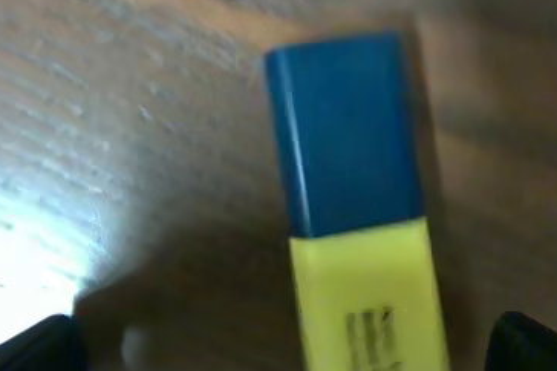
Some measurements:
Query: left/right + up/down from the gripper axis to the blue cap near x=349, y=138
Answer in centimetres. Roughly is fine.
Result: right 1cm, then up 4cm
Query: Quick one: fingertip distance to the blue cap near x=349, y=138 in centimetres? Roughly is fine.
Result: 4cm
